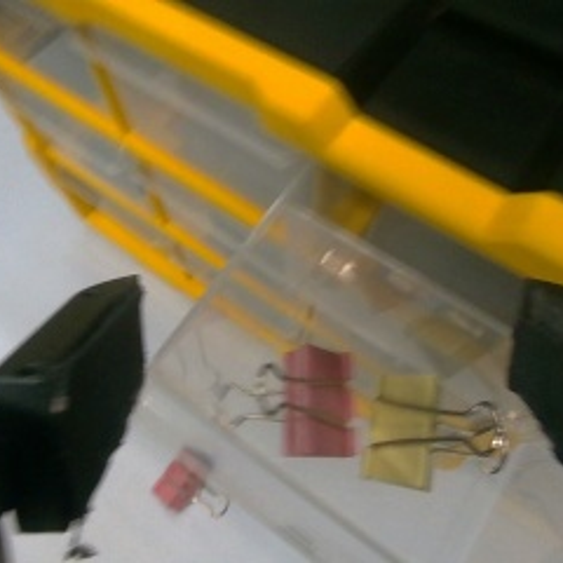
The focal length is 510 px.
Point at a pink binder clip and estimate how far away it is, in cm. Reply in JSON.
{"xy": [181, 489], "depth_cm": 39.1}
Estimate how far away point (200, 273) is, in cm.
40.1
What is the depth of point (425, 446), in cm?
18.2
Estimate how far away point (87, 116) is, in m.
0.282
